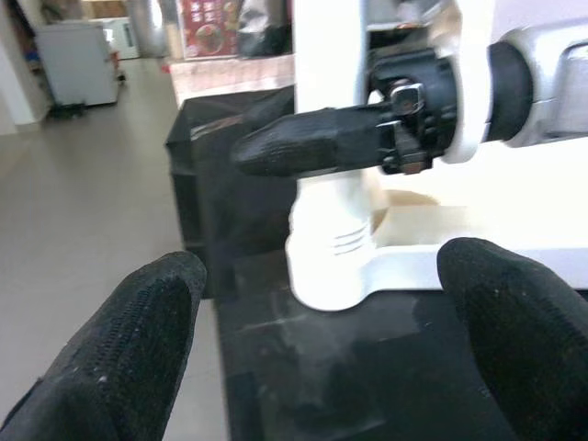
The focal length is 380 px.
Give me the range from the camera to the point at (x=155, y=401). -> 0.069 meters
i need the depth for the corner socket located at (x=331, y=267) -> 0.227 meters
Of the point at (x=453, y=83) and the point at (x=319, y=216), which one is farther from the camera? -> the point at (x=319, y=216)
